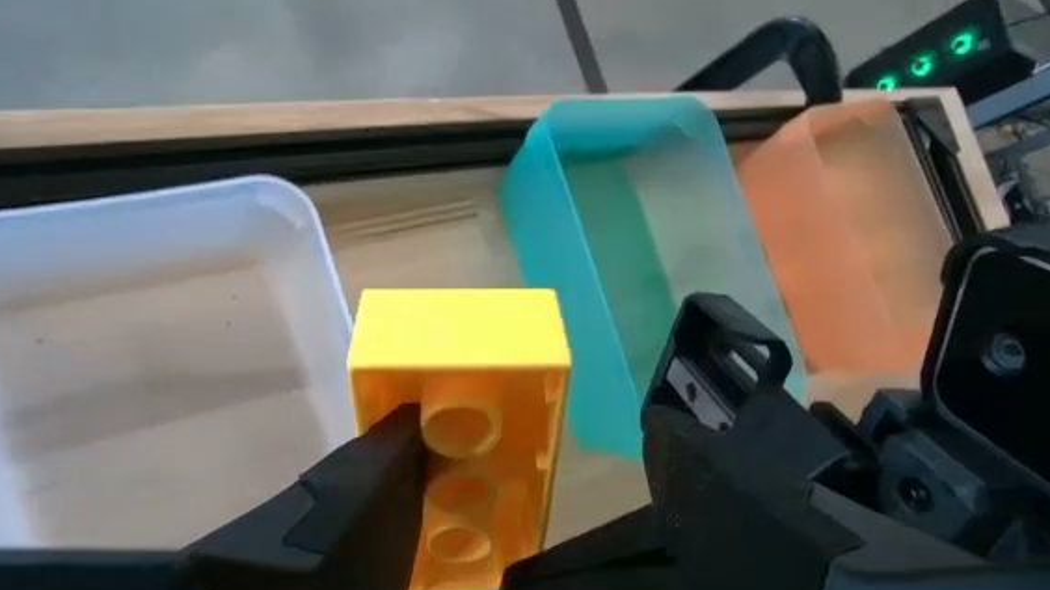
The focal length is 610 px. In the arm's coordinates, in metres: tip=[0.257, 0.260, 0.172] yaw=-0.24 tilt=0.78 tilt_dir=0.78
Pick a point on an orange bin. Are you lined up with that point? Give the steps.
Orange bin: at (823, 213)
Where the gripper would land if it went straight down: (547, 436)
Error right in the image ≈ 0.304 m
Error up in the image ≈ 0.178 m
Image right, in the arm's axes = (cos(yaw), sin(yaw)) = (cos(-0.24), sin(-0.24)) = (0.971, -0.238)
Image up, in the arm's axes = (-sin(yaw), cos(yaw)) = (0.238, 0.971)
Move = error right × image right + error up × image up = 0.304 × (0.971, -0.238) + 0.178 × (0.238, 0.971) = (0.338, 0.100) m
Goal = tip + move = (0.257, 0.260) + (0.338, 0.100) = (0.595, 0.360) m
Distance to move = √(0.338² + 0.100²) = 0.352 m
Lined up (within 0.02 m)? 0.352 ≥ 0.02, so no
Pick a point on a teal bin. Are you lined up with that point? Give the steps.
Teal bin: at (639, 213)
Where the gripper would land if it went straight down: (547, 436)
Error right in the image ≈ 0.190 m
Error up in the image ≈ 0.175 m
Image right, in the arm's axes = (cos(yaw), sin(yaw)) = (cos(-0.24), sin(-0.24)) = (0.971, -0.238)
Image up, in the arm's axes = (-sin(yaw), cos(yaw)) = (0.238, 0.971)
Move = error right × image right + error up × image up = 0.190 × (0.971, -0.238) + 0.175 × (0.238, 0.971) = (0.226, 0.125) m
Goal = tip + move = (0.257, 0.260) + (0.226, 0.125) = (0.483, 0.385) m
Distance to move = √(0.226² + 0.125²) = 0.258 m
Lined up (within 0.02 m)? 0.258 ≥ 0.02, so no
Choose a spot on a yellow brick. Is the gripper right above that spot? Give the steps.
Yellow brick: at (458, 393)
Where the gripper would land if it went straight down: (547, 436)
Error right in the image ≈ -0.021 m
Error up in the image ≈ 0.004 m
Image right, in the arm's axes = (cos(yaw), sin(yaw)) = (cos(-0.24), sin(-0.24)) = (0.971, -0.238)
Image up, in the arm's axes = (-sin(yaw), cos(yaw)) = (0.238, 0.971)
Move = error right × image right + error up × image up = -0.021 × (0.971, -0.238) + 0.004 × (0.238, 0.971) = (-0.019, 0.009) m
Goal = tip + move = (0.257, 0.260) + (-0.019, 0.009) = (0.238, 0.269) m
Distance to move = √((-0.019)² + 0.009²) = 0.021 m
Lined up (within 0.02 m)? 0.021 ≥ 0.02, so no
